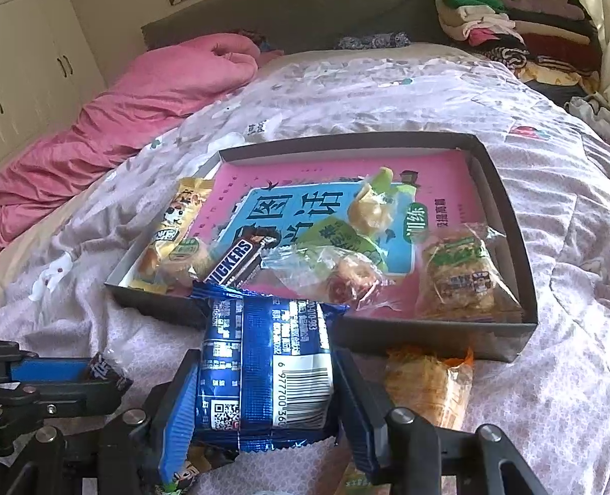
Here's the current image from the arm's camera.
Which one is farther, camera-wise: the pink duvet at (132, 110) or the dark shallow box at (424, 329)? The pink duvet.
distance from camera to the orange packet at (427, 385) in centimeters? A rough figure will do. Approximately 12 cm.
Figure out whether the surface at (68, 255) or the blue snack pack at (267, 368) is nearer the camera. The blue snack pack at (267, 368).
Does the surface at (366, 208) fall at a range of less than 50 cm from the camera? Yes.
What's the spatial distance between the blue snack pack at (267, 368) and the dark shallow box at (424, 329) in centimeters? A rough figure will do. Approximately 8 cm.
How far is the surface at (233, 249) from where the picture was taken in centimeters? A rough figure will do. Approximately 23 cm.
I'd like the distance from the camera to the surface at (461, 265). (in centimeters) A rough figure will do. Approximately 16 cm.
